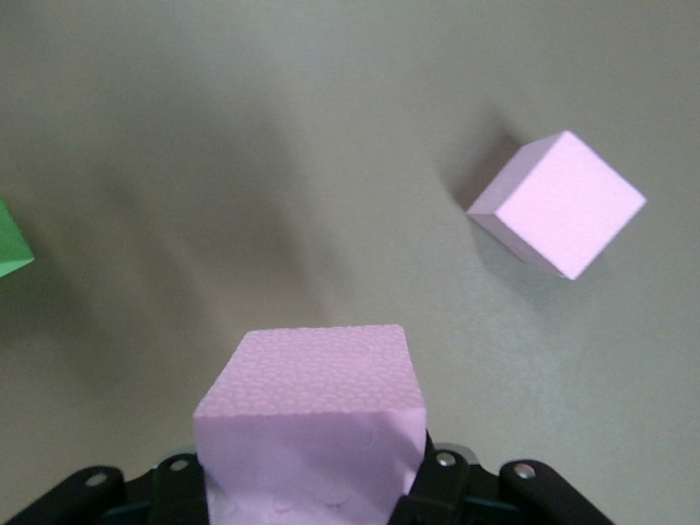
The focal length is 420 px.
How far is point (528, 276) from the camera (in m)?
0.30
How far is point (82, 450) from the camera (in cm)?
33.2
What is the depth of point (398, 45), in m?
0.28
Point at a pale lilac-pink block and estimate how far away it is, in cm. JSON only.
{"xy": [310, 423], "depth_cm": 10.4}
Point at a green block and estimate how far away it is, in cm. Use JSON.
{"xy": [15, 254], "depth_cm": 28.7}
